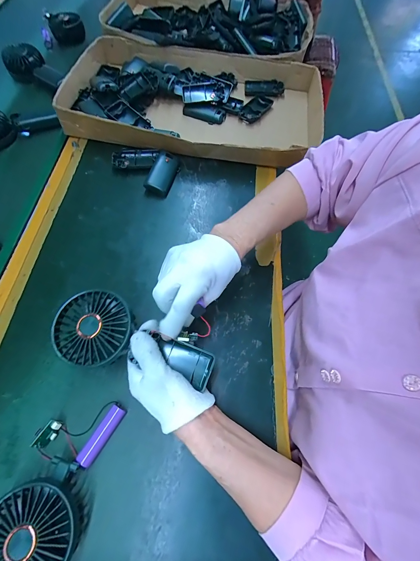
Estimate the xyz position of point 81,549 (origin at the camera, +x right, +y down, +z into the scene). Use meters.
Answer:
(-0.132, 0.275, 0.259)

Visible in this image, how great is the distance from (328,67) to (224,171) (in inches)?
38.61

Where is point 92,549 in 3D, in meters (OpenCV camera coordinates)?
(-0.121, 0.277, 0.261)

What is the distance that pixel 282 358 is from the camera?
355 millimetres

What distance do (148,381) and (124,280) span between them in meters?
0.18

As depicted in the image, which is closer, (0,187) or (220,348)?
(220,348)

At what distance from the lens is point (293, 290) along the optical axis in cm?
47.3

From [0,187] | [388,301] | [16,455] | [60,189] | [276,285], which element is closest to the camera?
[388,301]

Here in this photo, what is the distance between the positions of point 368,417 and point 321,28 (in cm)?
251.4

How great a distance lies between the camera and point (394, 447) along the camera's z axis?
202mm

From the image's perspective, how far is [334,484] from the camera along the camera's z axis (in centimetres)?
23.7

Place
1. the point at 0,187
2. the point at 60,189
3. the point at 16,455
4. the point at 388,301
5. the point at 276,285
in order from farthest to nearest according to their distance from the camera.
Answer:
the point at 0,187
the point at 60,189
the point at 276,285
the point at 16,455
the point at 388,301

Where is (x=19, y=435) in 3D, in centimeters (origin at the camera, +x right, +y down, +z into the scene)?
(-22.8, 18.5, 30.2)

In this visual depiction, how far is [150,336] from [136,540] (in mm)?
213

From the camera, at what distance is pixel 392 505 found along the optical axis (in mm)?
197

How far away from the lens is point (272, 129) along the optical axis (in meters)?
0.56

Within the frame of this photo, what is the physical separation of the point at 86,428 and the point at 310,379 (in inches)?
10.80

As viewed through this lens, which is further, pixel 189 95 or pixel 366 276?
pixel 189 95

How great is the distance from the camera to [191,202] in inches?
18.49

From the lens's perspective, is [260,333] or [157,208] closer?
[260,333]

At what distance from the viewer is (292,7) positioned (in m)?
0.69

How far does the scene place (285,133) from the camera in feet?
1.89

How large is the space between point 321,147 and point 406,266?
0.20m
